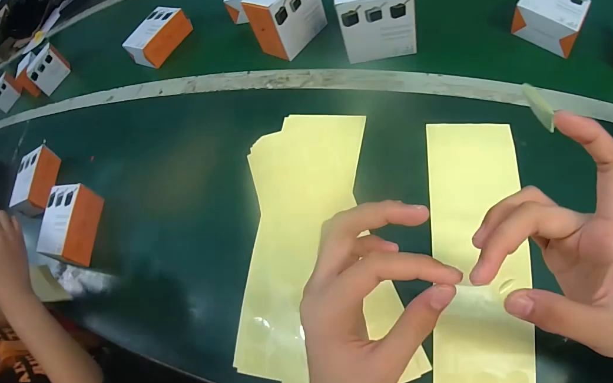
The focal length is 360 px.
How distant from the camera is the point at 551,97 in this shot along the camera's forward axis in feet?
1.25

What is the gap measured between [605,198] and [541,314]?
0.235 ft

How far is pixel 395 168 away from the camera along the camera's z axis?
408 mm

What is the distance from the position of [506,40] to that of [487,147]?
244 mm

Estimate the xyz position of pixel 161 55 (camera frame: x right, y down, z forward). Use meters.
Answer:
(-0.296, -0.264, 0.634)

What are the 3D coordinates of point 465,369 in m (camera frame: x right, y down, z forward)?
(0.147, 0.172, 0.291)

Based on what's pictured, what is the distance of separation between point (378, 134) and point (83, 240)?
0.46 m

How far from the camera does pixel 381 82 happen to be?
1.531 ft

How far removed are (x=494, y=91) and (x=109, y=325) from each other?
61.9 centimetres

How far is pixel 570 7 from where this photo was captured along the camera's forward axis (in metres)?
0.38

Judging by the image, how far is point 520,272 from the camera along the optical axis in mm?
311

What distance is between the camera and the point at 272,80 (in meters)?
0.52

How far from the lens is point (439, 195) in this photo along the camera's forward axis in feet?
1.24

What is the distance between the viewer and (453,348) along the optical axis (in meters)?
0.30

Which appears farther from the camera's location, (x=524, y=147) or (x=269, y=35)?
(x=269, y=35)

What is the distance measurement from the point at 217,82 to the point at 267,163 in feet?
0.64

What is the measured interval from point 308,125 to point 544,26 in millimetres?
367

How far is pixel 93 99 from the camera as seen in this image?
68.1 cm

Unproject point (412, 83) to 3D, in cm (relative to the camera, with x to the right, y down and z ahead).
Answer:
(13.4, -14.7, 45.2)
